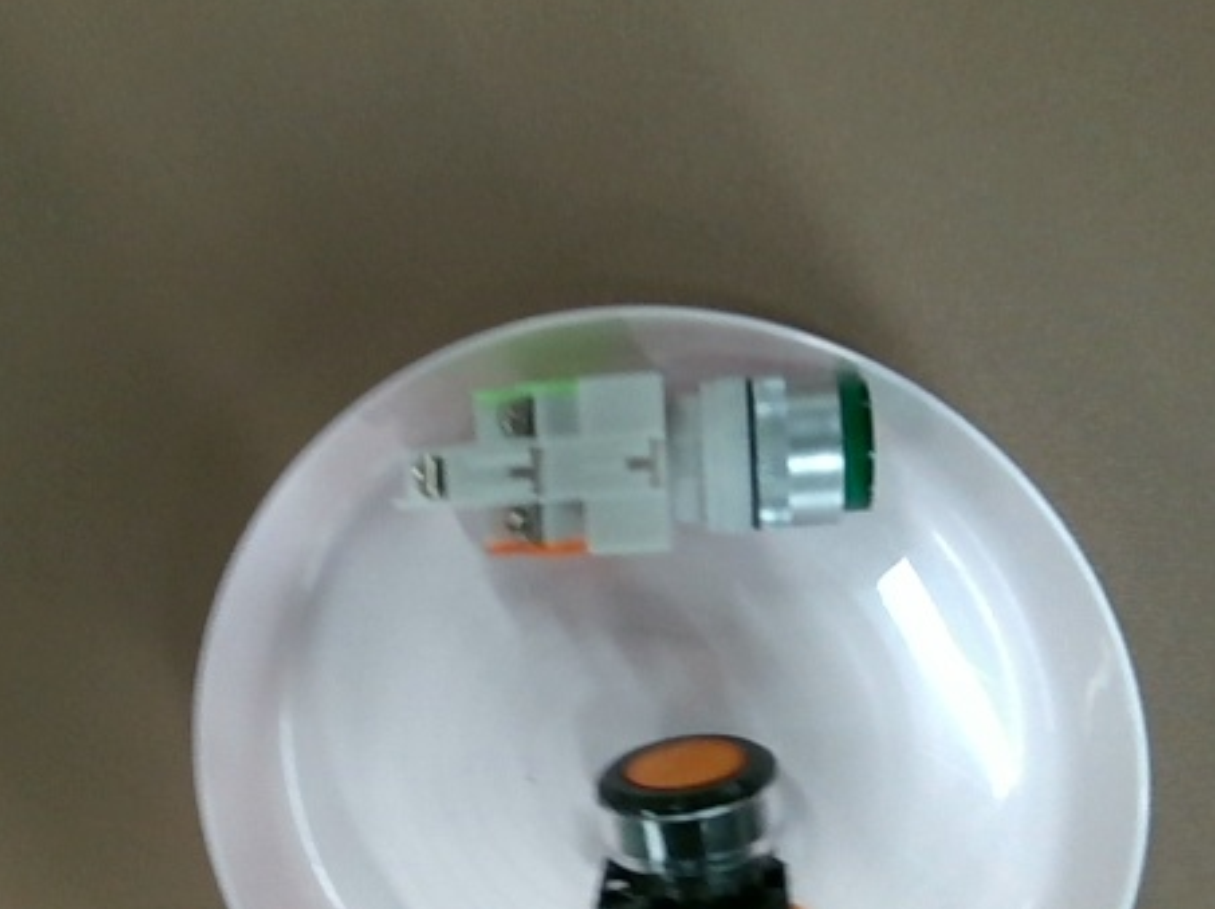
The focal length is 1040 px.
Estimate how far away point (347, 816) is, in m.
0.237
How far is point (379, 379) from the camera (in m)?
0.220
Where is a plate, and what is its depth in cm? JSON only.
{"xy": [419, 698], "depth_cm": 22.8}
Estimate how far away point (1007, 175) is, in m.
0.186
